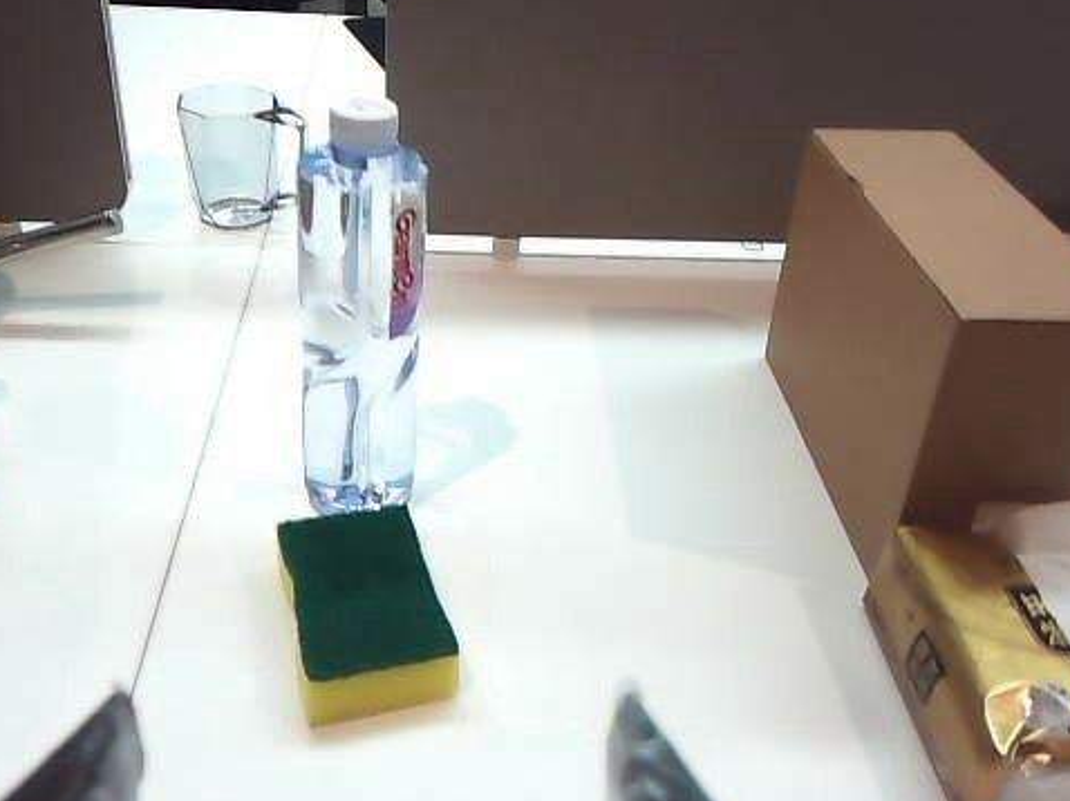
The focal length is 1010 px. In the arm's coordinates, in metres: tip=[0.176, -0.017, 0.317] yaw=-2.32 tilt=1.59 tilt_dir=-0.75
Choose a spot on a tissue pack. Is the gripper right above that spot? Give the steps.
Tissue pack: at (1021, 703)
Going straight down, the gripper lands: below the image
Offset right in the image ≈ 0.233 m
Offset up in the image ≈ 0.227 m
Image right, in the arm's axes = (cos(yaw), sin(yaw)) = (cos(-2.32), sin(-2.32)) = (-0.681, -0.732)
Image up, in the arm's axes = (-sin(yaw), cos(yaw)) = (0.732, -0.681)
Move = offset right × image right + offset up × image up = 0.233 × (-0.681, -0.732) + 0.227 × (0.732, -0.681) = (0.007, -0.325) m
New position = tip + move = (0.176, -0.017) + (0.007, -0.325) = (0.183, -0.342) m
Distance to move = √(0.007² + (-0.325)²) = 0.325 m
Lined up (within 0.02 m)? 0.325 ≥ 0.02, so no
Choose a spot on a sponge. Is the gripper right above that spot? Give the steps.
Sponge: at (368, 614)
Going straight down, the gripper lands: below the image
Offset right in the image ≈ -0.036 m
Offset up in the image ≈ 0.289 m
Image right, in the arm's axes = (cos(yaw), sin(yaw)) = (cos(-2.32), sin(-2.32)) = (-0.681, -0.732)
Image up, in the arm's axes = (-sin(yaw), cos(yaw)) = (0.732, -0.681)
Move = offset right × image right + offset up × image up = -0.036 × (-0.681, -0.732) + 0.289 × (0.732, -0.681) = (0.236, -0.170) m
New position = tip + move = (0.176, -0.017) + (0.236, -0.170) = (0.412, -0.187) m
Distance to move = √(0.236² + (-0.170)²) = 0.291 m
Lined up (within 0.02 m)? 0.291 ≥ 0.02, so no
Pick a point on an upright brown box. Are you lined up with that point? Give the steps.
Upright brown box: at (945, 336)
Going straight down, the gripper lands: below the image
Offset right in the image ≈ 0.223 m
Offset up in the image ≈ 0.340 m
Image right, in the arm's axes = (cos(yaw), sin(yaw)) = (cos(-2.32), sin(-2.32)) = (-0.681, -0.732)
Image up, in the arm's axes = (-sin(yaw), cos(yaw)) = (0.732, -0.681)
Move = offset right × image right + offset up × image up = 0.223 × (-0.681, -0.732) + 0.340 × (0.732, -0.681) = (0.097, -0.395) m
New position = tip + move = (0.176, -0.017) + (0.097, -0.395) = (0.273, -0.412) m
Distance to move = √(0.097² + (-0.395)²) = 0.407 m
Lined up (within 0.02 m)? 0.407 ≥ 0.02, so no
